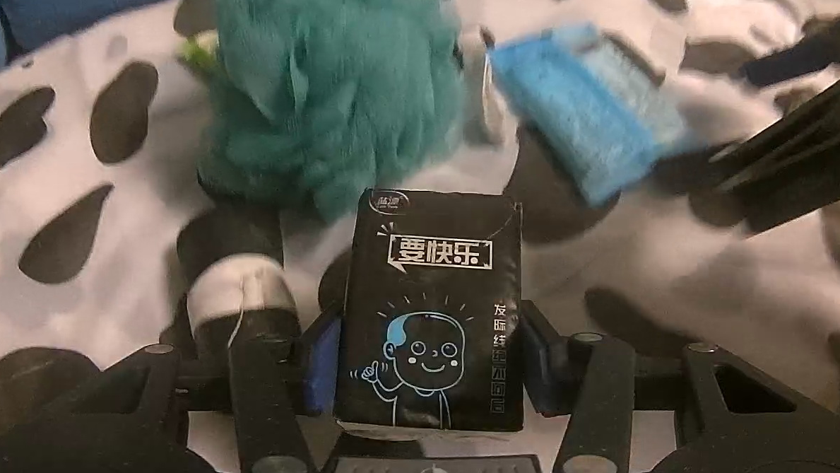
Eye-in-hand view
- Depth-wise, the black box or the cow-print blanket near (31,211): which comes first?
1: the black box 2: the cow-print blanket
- 1: the black box
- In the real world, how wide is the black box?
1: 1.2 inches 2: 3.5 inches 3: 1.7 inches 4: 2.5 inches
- 3: 1.7 inches
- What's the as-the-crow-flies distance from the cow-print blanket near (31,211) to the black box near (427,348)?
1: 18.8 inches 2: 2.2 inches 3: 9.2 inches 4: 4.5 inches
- 3: 9.2 inches
